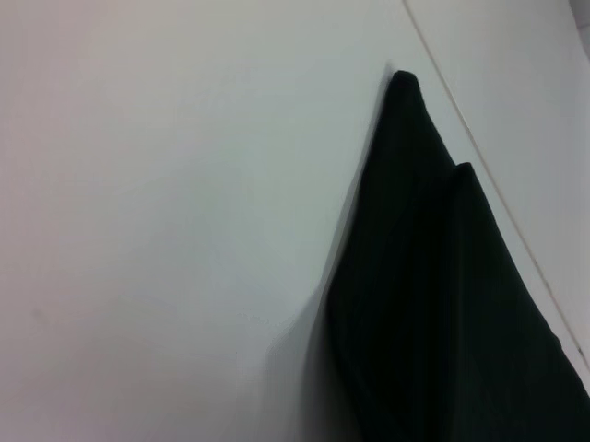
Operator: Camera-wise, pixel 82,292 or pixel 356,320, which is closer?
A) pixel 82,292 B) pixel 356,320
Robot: A)
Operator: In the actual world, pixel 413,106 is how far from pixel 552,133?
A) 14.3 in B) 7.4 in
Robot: A)
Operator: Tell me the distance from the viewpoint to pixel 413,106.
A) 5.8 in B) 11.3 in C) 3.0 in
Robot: B)
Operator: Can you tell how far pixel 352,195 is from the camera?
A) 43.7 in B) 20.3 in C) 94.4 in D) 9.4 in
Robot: D)
